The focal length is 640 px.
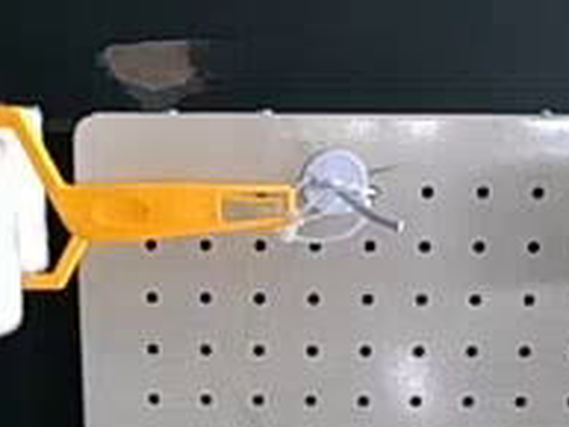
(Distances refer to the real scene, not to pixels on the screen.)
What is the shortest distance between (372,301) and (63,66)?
213mm

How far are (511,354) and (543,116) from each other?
0.129 metres

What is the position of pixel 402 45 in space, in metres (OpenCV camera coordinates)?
(0.063, -0.091, 0.355)

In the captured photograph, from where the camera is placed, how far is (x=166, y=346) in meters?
0.344

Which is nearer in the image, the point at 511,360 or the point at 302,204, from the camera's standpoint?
the point at 302,204

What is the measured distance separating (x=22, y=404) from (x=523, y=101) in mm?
333

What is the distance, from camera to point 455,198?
1.135 ft

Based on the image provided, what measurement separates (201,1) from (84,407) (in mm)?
242

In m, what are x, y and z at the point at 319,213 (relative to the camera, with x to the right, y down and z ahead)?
(0.017, 0.000, 0.336)

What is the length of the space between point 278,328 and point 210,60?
15.1 cm

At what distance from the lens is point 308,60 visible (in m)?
0.353

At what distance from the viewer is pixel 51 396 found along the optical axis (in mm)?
361

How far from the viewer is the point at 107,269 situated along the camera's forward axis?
33.7 centimetres

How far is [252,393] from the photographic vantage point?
351mm

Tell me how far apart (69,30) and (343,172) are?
167mm

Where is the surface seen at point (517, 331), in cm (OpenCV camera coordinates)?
(12.5, 6.5, 35.8)

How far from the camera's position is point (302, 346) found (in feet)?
1.147

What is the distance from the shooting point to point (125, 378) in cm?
34.5

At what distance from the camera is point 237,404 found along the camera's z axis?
351 mm
